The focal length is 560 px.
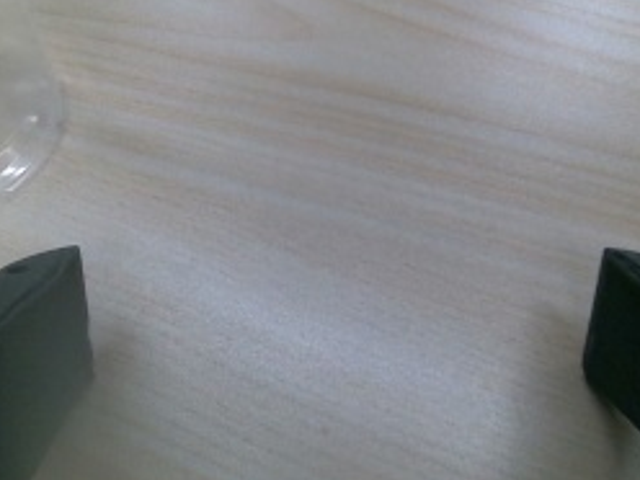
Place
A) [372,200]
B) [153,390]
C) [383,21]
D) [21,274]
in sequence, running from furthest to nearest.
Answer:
[383,21] → [372,200] → [153,390] → [21,274]

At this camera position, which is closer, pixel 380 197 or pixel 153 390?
pixel 153 390

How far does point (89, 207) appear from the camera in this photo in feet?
0.369

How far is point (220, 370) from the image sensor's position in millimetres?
99

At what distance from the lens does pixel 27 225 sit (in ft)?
0.360

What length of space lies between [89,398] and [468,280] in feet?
0.238

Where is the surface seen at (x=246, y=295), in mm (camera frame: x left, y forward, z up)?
(14, 105, -10)

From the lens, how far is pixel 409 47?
0.137 m

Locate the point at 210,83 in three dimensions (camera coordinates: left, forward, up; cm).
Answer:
(2.6, 12.9, 3.6)

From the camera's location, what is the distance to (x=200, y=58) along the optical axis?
0.436 ft

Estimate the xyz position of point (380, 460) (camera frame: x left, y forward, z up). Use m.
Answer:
(-0.010, 0.093, -0.036)

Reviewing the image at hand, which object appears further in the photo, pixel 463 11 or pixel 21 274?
pixel 463 11

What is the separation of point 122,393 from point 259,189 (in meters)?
0.048

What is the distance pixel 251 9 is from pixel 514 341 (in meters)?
0.101

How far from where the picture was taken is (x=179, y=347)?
0.329 ft

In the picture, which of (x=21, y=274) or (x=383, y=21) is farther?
(x=383, y=21)

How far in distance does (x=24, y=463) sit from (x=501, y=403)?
0.075 metres

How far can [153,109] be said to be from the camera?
0.411ft

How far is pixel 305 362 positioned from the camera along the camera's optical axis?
0.328 feet

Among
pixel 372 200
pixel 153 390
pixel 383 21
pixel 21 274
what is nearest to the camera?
pixel 21 274

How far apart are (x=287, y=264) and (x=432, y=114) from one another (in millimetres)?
49

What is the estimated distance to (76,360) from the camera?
0.080 m

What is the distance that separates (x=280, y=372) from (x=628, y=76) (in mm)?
108
